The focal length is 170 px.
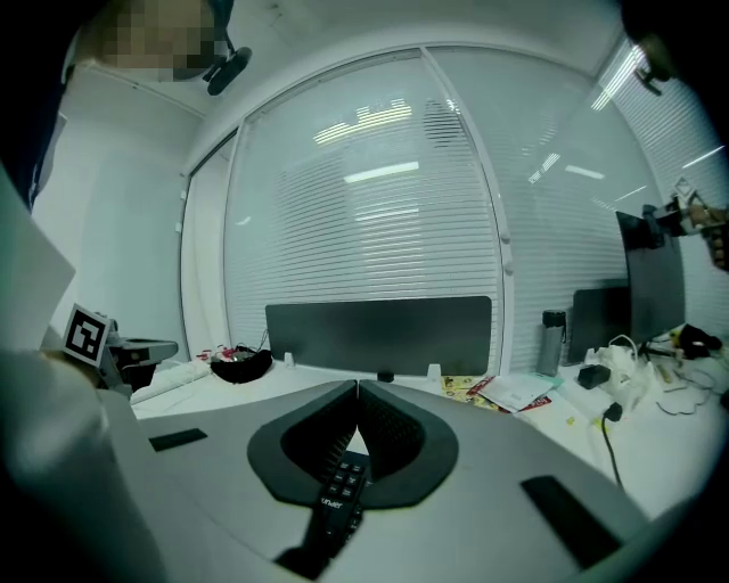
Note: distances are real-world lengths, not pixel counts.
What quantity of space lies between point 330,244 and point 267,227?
13.72 inches

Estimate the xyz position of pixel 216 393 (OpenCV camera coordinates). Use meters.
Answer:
(-0.460, 0.308, 0.399)

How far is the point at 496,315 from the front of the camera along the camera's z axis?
42.8 cm

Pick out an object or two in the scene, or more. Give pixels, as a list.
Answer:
- keyboard (337,492)

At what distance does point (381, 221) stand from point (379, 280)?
7.54 inches

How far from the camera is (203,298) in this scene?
971 millimetres

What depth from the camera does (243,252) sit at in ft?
2.382

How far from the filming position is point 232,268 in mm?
755

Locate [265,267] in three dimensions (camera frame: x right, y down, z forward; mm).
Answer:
(-418, -124, 678)

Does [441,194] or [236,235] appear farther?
[236,235]

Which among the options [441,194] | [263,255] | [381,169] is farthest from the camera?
[263,255]

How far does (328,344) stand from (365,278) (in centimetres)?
25.3

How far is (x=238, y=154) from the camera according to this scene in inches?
29.71

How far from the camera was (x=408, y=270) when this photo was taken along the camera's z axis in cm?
50.3

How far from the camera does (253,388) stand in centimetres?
45.5

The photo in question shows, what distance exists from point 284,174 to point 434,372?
97.3cm

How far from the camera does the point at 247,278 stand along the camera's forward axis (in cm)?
71.8

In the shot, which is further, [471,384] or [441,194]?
[441,194]
